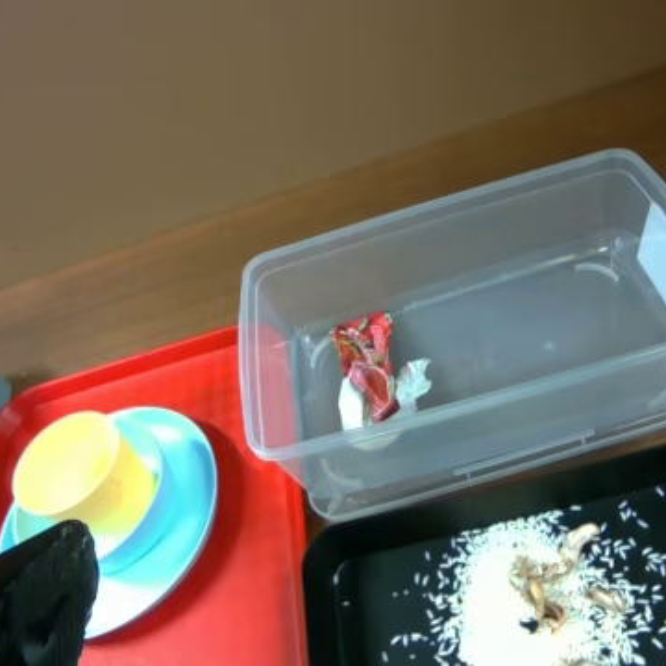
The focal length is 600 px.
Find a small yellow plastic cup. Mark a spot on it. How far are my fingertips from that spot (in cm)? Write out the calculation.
Where the fingertips would meet: pixel (381, 551), depth ≈ 9.5 cm
Small yellow plastic cup: pixel (82, 474), depth ≈ 39.9 cm
Ahead = object depth − fingertip depth = 39.9 − 9.5 = 30.4 cm
Right of the fingertips ≈ -20.1 cm
Down from the fingertips ≈ 6.1 cm
Straight-line distance = √(ahead² + right² + down²) = √(30.4² + (-20.1)² + 6.1²) = 37.0 cm
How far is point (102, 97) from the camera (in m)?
0.58
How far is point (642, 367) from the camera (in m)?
0.36
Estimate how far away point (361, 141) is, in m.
0.67
